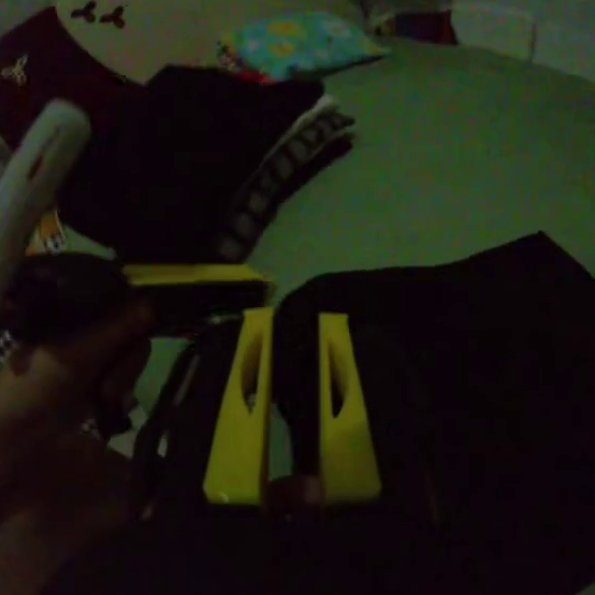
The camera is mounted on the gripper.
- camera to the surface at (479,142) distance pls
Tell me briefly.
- Close to 469 mm.
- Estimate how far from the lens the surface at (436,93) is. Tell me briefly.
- That's 649 mm.
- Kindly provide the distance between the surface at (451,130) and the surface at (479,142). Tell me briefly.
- That's roughly 68 mm.
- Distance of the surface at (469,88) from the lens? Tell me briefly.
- The camera is 657 mm from the surface at (469,88).
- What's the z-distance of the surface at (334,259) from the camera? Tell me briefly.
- Estimated at 374 mm.
